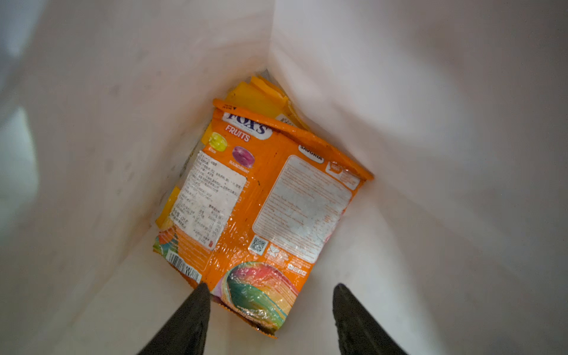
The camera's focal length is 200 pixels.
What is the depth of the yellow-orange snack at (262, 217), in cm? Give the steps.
True span ≈ 12.6 cm
Edge pixels: (189, 172), (319, 252)
Span in pixels = √((319 − 189)² + (252 − 172)²) = 153 px
Depth = focal length × true span / span in pixels = 200 × 12.6 / 153 = 16.5 cm
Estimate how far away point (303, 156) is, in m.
0.160
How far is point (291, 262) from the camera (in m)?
0.163
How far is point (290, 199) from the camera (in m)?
0.161
